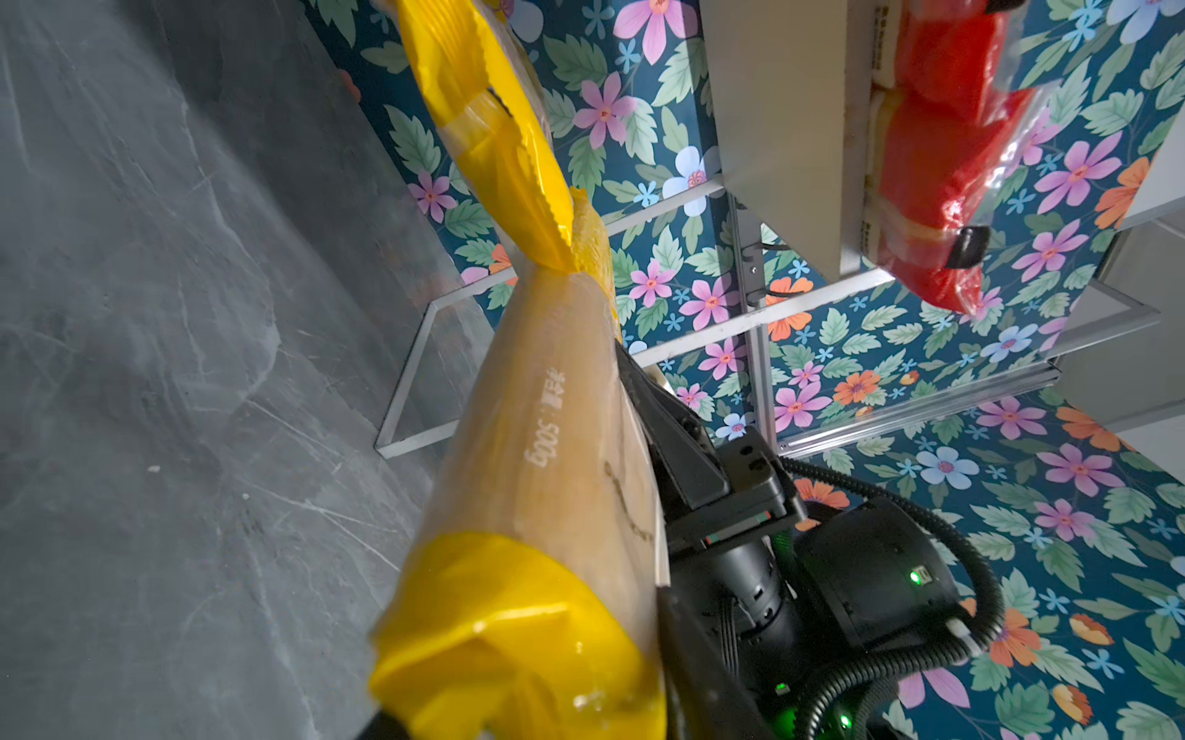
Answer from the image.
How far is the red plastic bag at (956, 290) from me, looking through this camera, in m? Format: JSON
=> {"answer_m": 0.180}
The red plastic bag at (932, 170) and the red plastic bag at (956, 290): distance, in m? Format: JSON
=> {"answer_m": 0.052}
